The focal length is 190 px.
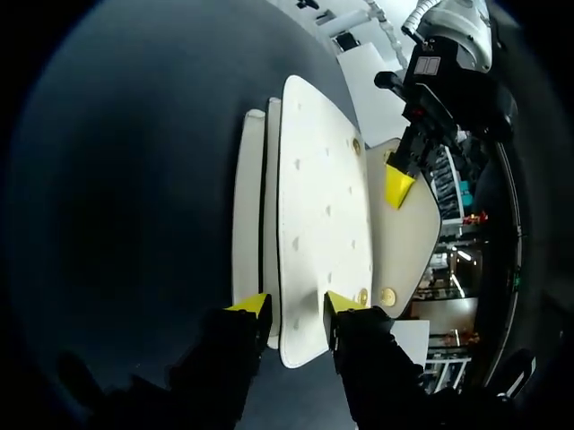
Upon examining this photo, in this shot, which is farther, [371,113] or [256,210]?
[371,113]

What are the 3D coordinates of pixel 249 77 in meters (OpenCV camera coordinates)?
(-0.050, -0.154, 0.155)

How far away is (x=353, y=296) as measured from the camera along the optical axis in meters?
0.155

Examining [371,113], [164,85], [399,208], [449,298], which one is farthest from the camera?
[449,298]

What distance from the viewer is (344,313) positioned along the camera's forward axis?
8.2 cm

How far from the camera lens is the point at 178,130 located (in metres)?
0.101

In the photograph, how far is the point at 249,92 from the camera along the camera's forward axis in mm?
155

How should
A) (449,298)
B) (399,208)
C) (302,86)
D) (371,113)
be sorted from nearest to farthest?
(302,86), (399,208), (371,113), (449,298)

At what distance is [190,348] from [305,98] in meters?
0.204

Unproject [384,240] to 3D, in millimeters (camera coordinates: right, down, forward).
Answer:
(88, 19, 177)

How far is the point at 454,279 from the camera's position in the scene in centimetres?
269.6

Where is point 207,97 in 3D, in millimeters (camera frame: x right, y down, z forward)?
(-73, -102, 118)

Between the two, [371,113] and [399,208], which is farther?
[371,113]

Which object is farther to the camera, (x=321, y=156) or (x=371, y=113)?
(x=371, y=113)

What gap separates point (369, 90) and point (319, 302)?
1.738 feet

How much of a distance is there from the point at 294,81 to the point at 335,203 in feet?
0.354

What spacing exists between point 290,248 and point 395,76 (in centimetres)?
14.3

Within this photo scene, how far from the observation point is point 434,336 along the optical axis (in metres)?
1.938

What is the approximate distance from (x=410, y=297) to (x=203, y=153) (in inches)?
8.19

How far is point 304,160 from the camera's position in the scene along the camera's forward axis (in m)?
0.123

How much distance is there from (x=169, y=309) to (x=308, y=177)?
0.123 metres

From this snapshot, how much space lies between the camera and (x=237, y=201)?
0.132 metres

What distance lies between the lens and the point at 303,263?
113 mm
